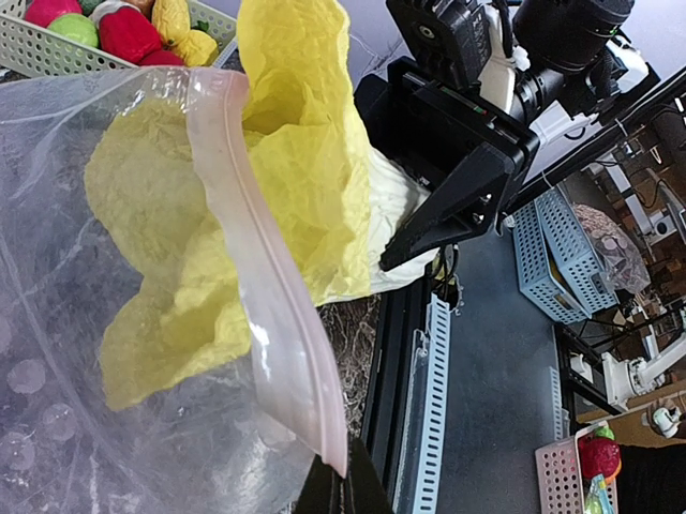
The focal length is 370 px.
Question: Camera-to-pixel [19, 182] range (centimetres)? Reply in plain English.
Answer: Approximately 25.7 cm.

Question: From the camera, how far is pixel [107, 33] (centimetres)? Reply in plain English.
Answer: Its depth is about 30.6 cm.

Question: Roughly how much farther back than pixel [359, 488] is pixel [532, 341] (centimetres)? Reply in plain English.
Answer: Estimated 57.6 cm.

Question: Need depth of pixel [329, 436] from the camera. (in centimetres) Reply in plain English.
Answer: Estimated at 8.5 cm.

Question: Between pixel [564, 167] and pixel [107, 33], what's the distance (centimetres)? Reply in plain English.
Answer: approx 80.8 cm

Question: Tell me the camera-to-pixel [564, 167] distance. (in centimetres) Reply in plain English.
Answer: Roughly 64.3 cm.

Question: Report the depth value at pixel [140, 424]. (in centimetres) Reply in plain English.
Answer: Around 22.4 cm.

